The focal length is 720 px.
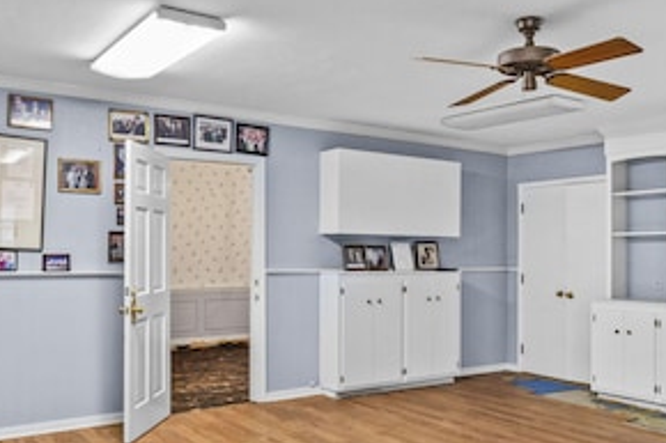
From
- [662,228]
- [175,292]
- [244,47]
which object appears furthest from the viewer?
[175,292]

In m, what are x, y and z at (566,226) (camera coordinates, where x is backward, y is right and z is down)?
(-7.06, 2.33, 0.05)

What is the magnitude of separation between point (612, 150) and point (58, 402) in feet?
15.9

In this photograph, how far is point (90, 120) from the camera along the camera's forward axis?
17.6 feet

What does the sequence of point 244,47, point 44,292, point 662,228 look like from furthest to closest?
point 662,228, point 44,292, point 244,47

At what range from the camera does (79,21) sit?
12.5 feet

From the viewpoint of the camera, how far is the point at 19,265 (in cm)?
505

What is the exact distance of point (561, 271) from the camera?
7058 millimetres

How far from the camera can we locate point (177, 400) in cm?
607

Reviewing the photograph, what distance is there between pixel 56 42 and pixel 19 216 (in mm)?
1420

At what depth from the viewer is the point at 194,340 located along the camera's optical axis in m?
9.14

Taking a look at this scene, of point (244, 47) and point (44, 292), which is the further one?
point (44, 292)

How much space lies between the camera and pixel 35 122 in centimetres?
517

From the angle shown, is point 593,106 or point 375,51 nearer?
point 375,51

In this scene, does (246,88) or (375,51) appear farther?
(246,88)

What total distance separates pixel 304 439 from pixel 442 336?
2323 millimetres

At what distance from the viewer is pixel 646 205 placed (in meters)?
6.25

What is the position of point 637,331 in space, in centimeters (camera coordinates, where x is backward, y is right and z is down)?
(-565, 248, 90)

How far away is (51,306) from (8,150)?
1088 mm

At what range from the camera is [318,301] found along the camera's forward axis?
6.38m

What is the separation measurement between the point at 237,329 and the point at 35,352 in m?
4.58

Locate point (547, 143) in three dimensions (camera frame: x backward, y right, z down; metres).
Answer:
(-7.14, 2.16, -0.77)

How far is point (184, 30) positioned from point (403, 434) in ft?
9.54
